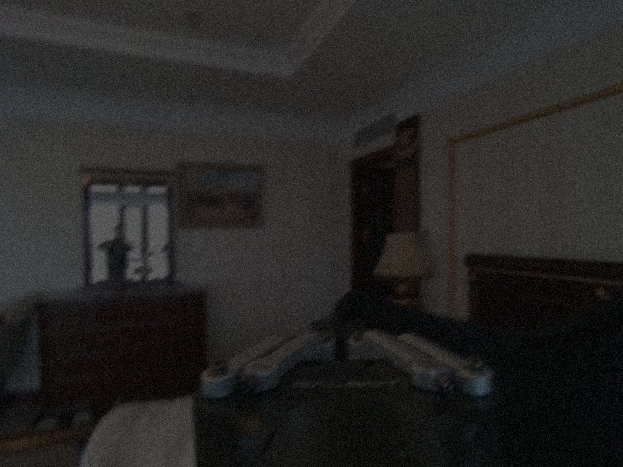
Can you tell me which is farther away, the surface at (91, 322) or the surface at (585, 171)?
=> the surface at (91, 322)
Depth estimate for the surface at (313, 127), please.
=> 3.96 metres
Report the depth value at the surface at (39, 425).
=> 2.52 metres
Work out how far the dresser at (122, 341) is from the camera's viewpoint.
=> 2.87 metres
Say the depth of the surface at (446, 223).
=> 2.74 metres
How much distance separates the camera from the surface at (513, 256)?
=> 2.16 metres
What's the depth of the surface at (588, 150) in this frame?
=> 1.83 metres
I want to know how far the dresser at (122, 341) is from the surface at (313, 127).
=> 2.63 metres
